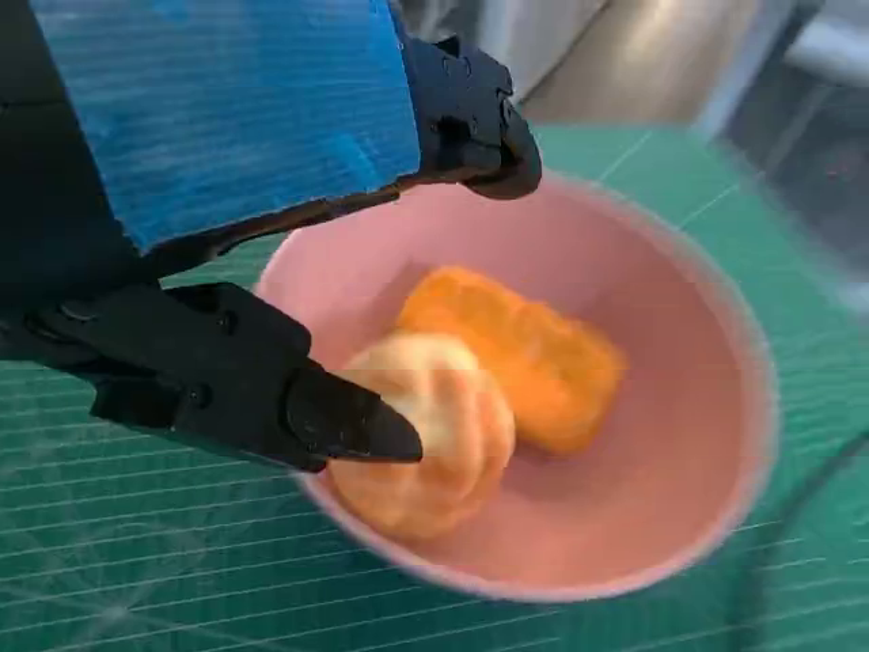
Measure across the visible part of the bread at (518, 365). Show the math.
Real size ≈ 10.6 cm
Edge pixels: (402, 310), (606, 407)
Apparent size = √((606 − 402)² + (407 − 310)²) = 226 px
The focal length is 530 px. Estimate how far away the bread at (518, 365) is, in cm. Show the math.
Depth = focal length × real size ÷ apparent size = 530 × 10.6 ÷ 226 = 24.9 cm
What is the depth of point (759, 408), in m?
0.20
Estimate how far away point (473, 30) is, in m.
1.14
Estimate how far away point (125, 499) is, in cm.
24.2
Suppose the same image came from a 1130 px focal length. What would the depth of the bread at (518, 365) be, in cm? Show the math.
Depth = focal length × real size ÷ apparent size = 1130 × 10.6 ÷ 226 = 53.0 cm
